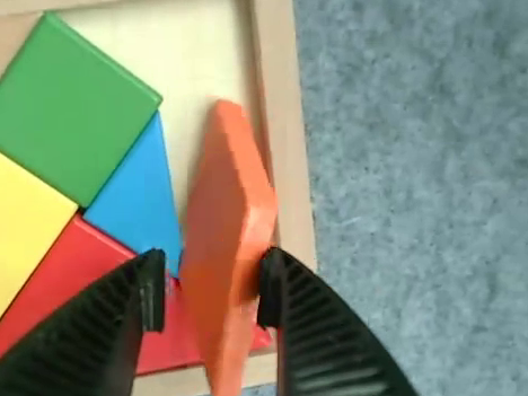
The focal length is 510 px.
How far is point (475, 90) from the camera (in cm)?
14.7
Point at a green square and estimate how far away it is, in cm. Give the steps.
Pixel: (66, 112)
Edges: (6, 68), (126, 151)
Apparent size = sqrt((126 - 6)^2 + (151 - 68)^2) = 146 px
Physical size: about 3.5 cm
Depth = focal length * physical size / apparent size = 510 * 3.5 / 146 = 12.2 cm
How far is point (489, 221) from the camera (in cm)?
15.6
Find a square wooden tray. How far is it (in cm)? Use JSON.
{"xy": [199, 19], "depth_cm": 13.1}
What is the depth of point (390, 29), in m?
0.141
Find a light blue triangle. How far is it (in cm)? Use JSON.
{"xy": [133, 209], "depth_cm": 13.4}
